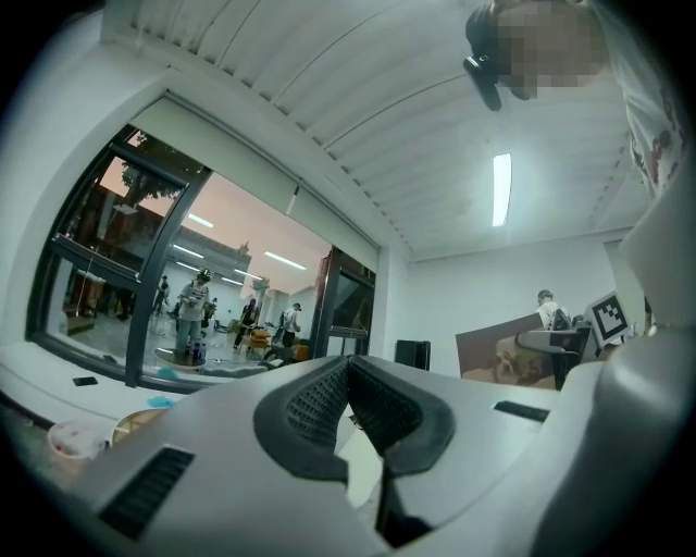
The point at column 488, row 289 or the point at column 422, row 259, which one's closer? Answer in a sentence. -> In the depth comparison of the point at column 422, row 259 and the point at column 488, row 289, the closer one is the point at column 488, row 289.
What's the camera's distance to the point at column 476, row 232? Answer in a sentence. -> The distance between the lens and the point at column 476, row 232 is 2.48 m.
The point at column 456, row 214 is how far from the camera? Answer in a sentence. -> From the look of it, the point at column 456, row 214 is 2.24 m from the camera.
How far is the point at column 390, row 334 located from the point at column 315, row 180? Answer in a sentence. -> A string stretched from the point at column 390, row 334 to the point at column 315, row 180 would measure 2.46 m.
From the point at column 456, row 214, how far is the point at column 422, row 259? Answer in a sentence. -> The point at column 422, row 259 lies at a distance from the point at column 456, row 214 of about 1.26 m.
Please report the distance between the lens and the point at column 390, row 334. Answer in a sentence. -> Measured from the camera, the point at column 390, row 334 is 2.53 m away.
Looking at this photo, what's the depth of the point at column 323, row 250? Answer in a sentence. -> The range from the camera to the point at column 323, row 250 is 2.24 m.
What's the camera depth reading for the point at column 315, row 180? Answer in a sentence. -> Measured from the camera, the point at column 315, row 180 is 1.74 m away.
